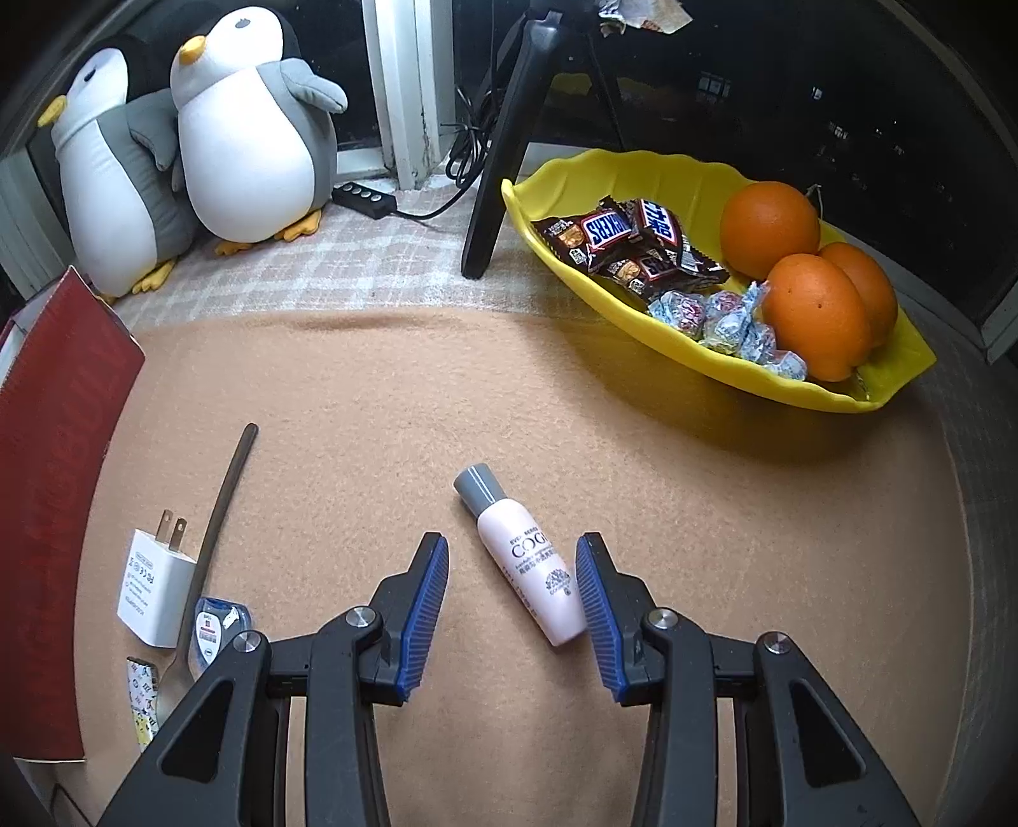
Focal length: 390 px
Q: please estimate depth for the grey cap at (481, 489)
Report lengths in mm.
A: Approx. 142 mm.
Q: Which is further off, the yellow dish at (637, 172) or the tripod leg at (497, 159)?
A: The yellow dish.
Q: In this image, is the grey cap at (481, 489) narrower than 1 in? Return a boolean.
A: True
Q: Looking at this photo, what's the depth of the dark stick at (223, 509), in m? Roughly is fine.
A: Approx. 0.15 m.
